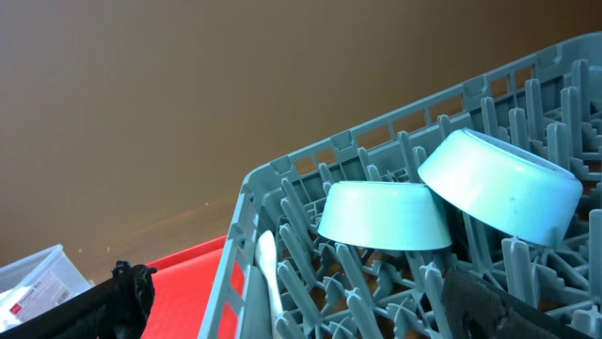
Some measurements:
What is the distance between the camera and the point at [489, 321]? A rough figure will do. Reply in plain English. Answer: Roughly 73 millimeters from the viewpoint.
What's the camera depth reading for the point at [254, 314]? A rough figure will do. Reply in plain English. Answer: 275 millimeters from the camera.
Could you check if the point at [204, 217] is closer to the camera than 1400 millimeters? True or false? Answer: True
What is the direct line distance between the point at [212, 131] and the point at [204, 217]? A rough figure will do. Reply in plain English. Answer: About 177 millimeters.
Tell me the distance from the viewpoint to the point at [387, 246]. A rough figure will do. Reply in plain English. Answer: Around 232 millimeters.
